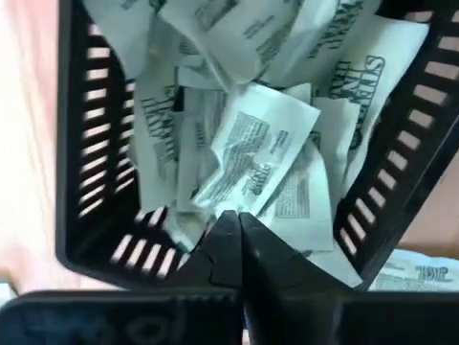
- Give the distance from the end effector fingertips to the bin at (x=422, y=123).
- 2.7 inches
